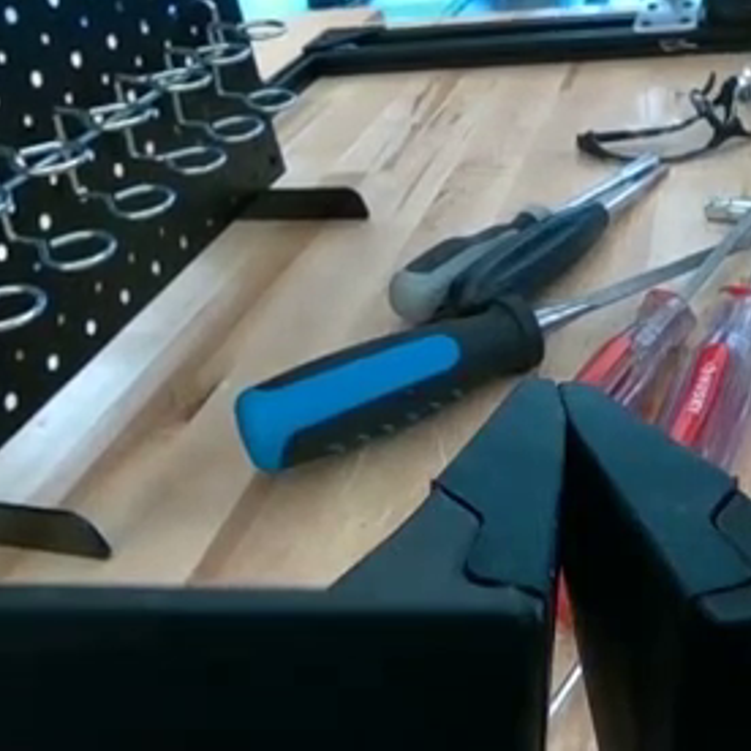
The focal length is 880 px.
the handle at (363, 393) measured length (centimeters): 12.7
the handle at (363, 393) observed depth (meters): 0.331
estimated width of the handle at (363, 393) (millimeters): 35
